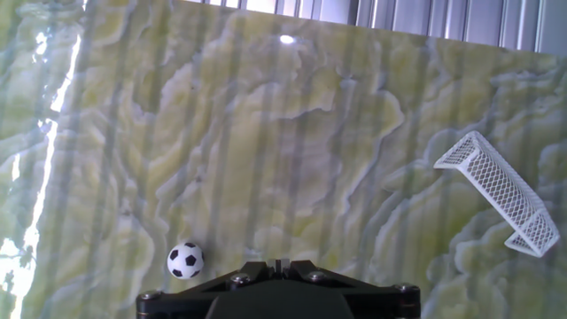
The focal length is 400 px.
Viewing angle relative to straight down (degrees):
2
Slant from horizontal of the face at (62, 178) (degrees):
0
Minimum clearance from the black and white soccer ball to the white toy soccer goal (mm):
248
